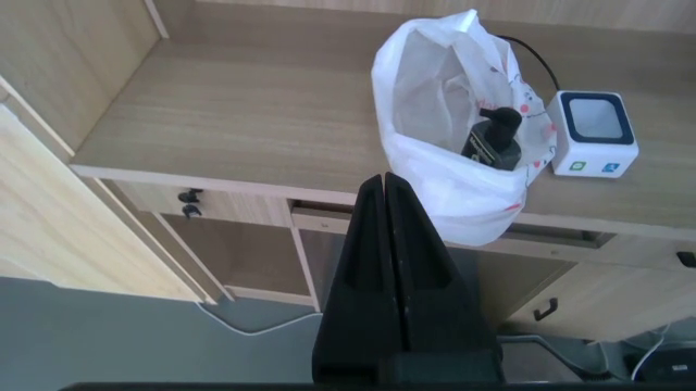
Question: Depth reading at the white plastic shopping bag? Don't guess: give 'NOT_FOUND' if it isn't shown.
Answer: 42.1 centimeters

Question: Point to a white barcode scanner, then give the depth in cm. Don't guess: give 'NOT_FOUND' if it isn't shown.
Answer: (595, 133), 48.7 centimeters

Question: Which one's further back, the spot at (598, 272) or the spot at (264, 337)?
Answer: the spot at (264, 337)

